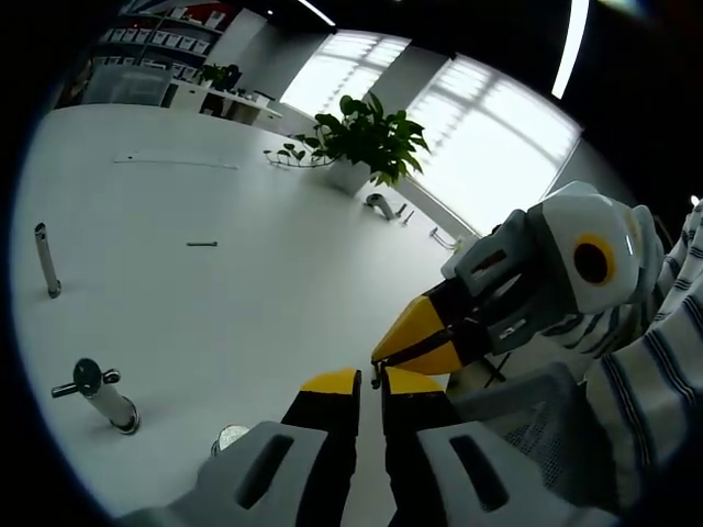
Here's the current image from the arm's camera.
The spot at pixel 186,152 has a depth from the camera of 33.8 centimetres.
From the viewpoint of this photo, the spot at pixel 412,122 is 63.7 centimetres away.
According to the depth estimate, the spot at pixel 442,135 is 210.2 centimetres from the camera.
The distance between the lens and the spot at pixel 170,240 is 18.6 centimetres.
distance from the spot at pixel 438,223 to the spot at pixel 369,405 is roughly 224.8 centimetres
